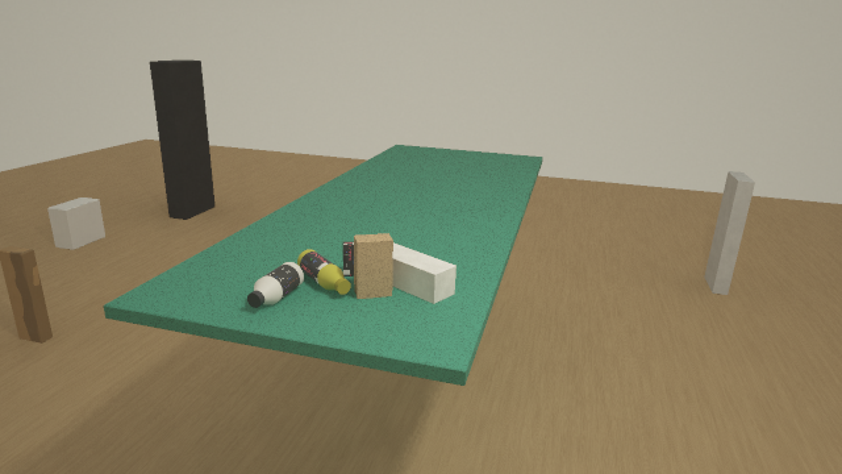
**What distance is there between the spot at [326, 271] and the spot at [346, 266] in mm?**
approx. 90 mm

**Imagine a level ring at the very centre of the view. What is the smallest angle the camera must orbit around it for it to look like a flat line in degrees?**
approx. 20°

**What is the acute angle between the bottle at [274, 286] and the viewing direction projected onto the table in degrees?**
approx. 19°

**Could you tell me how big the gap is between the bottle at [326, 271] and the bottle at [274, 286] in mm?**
approx. 22 mm

